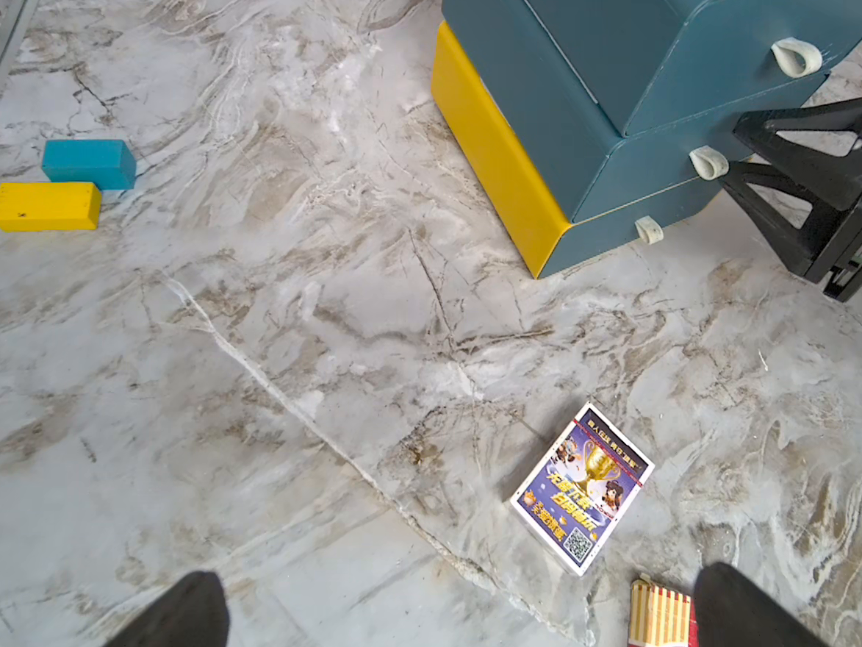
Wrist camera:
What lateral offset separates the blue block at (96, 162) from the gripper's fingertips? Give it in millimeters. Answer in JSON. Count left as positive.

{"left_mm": 257}

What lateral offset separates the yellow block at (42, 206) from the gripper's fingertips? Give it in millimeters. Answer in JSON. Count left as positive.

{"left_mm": 288}

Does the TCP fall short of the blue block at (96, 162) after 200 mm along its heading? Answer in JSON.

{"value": true}

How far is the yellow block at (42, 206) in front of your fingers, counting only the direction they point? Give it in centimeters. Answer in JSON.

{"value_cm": 27.1}

